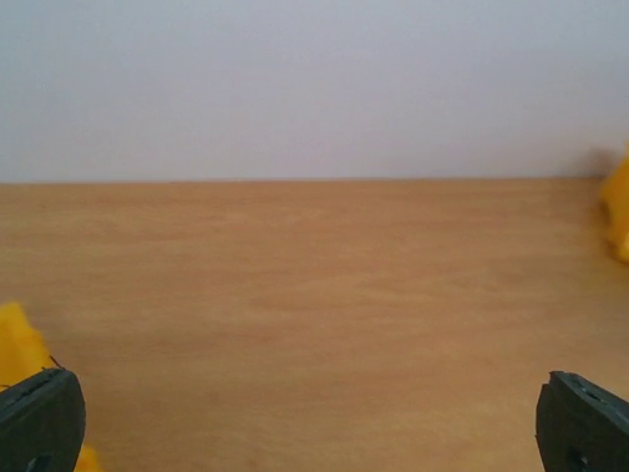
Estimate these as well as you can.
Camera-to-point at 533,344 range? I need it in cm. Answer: 43.8 cm.
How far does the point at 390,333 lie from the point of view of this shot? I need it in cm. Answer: 42.5 cm.
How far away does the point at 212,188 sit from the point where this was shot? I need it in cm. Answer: 54.6 cm.
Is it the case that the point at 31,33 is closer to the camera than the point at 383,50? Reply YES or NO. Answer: YES.
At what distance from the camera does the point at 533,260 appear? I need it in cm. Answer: 52.7 cm.
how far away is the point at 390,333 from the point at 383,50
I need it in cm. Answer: 28.6 cm.
